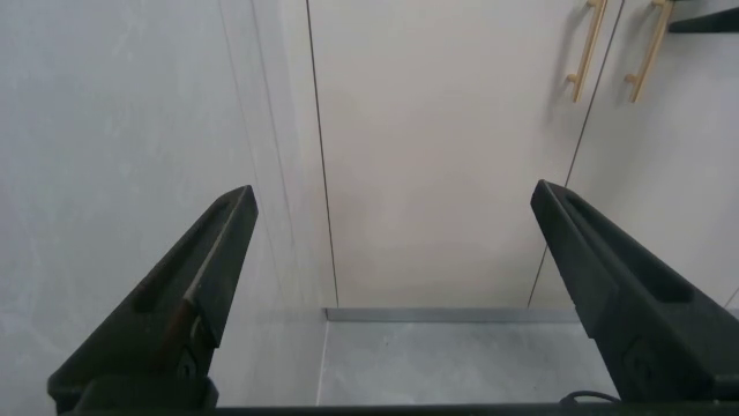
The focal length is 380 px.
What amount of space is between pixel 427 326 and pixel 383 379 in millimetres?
166

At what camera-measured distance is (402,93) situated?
0.539 m

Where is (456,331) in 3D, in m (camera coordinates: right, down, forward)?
(0.204, 0.270, 0.862)

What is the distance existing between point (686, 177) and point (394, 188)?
481mm

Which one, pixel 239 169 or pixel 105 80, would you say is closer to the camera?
pixel 105 80

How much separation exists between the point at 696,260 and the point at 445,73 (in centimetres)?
62.1

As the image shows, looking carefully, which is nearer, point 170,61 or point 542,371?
point 170,61

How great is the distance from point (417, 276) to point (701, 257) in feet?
1.762

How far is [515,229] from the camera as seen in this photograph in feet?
2.189

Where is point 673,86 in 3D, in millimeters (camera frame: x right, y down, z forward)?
(439, -183, 532)

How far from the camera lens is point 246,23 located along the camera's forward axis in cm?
35.5

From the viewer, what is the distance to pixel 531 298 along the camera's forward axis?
774 mm

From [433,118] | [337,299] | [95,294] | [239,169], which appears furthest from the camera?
[337,299]

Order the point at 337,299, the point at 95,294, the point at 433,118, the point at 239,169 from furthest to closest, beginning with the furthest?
the point at 337,299
the point at 433,118
the point at 239,169
the point at 95,294

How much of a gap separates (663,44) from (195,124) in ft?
1.964

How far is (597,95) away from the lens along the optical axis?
53.5 cm

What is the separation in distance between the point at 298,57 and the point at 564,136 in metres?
0.408

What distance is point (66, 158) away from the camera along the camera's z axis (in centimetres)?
16.0

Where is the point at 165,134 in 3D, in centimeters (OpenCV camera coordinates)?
(-12.3, -4.8, 22.6)

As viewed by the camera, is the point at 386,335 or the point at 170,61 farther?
the point at 386,335

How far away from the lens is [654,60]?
1.628ft

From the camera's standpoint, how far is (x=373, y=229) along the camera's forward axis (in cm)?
67.6

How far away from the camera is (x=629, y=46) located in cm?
50.1
